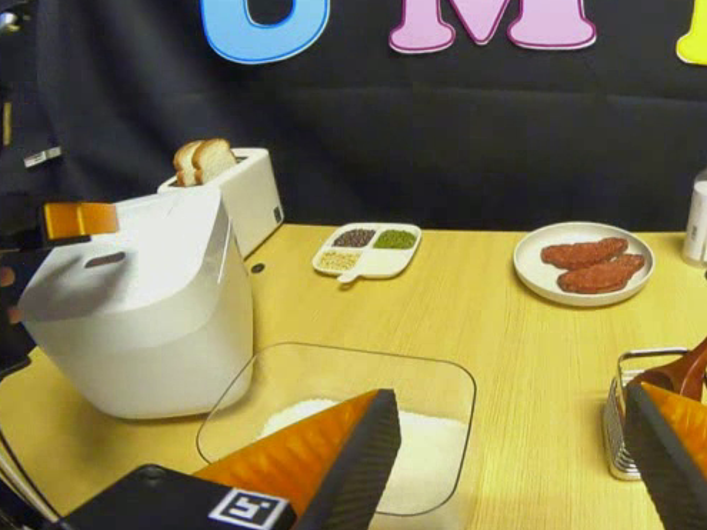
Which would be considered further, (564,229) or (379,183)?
(379,183)

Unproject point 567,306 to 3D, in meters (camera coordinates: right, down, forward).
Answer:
(0.265, 0.066, 0.532)

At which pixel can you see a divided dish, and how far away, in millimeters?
[369, 249], 742 millimeters

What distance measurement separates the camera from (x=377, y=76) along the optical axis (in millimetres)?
741

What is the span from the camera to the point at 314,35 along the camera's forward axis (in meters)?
0.728

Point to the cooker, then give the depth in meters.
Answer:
(140, 312), 0.378 meters

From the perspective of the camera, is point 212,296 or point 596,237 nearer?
point 212,296

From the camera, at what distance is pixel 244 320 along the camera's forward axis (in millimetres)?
526

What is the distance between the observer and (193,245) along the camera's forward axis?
0.444 metres

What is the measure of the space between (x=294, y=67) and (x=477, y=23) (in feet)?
1.137

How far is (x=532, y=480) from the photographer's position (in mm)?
336

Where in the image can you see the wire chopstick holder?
(614, 406)

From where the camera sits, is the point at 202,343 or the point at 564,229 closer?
the point at 202,343

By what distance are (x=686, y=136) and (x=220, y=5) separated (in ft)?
3.071

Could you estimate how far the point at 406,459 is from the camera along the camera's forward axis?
1.268 ft

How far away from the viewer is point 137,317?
1.242 ft

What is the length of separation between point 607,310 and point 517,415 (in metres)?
0.210

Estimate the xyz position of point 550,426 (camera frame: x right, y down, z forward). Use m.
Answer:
(0.171, 0.181, 0.382)

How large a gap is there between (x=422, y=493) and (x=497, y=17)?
2.484 ft

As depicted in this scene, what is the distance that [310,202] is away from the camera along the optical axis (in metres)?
0.930
